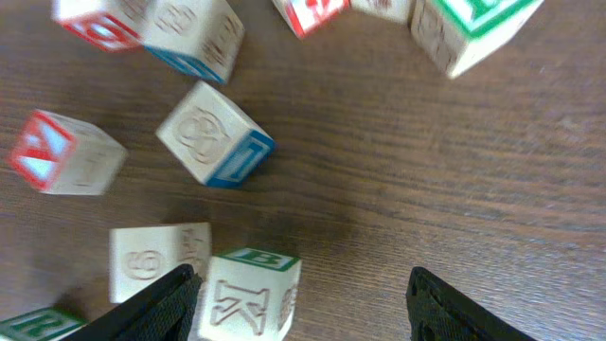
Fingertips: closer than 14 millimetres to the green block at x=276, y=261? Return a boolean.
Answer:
false
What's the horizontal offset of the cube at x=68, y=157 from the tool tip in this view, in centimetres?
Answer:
Best guess: 10.7 centimetres to the left.
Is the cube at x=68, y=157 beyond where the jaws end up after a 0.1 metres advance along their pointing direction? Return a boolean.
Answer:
false
